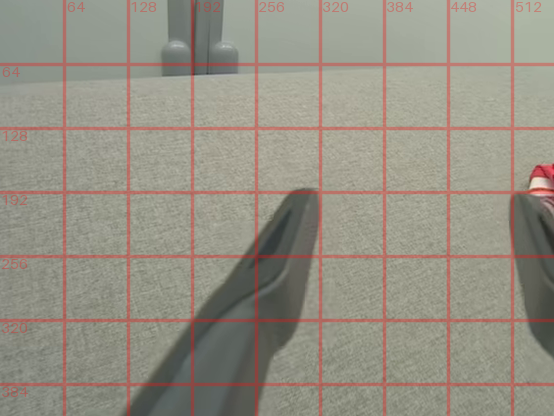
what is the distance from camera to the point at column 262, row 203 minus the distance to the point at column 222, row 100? -9.6 cm
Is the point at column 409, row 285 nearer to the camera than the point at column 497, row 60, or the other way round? the point at column 409, row 285
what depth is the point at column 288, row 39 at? 77.9 cm
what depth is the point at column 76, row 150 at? 31.1 cm
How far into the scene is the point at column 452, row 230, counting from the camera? 28.5 cm
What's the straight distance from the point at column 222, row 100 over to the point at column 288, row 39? 44.3 cm
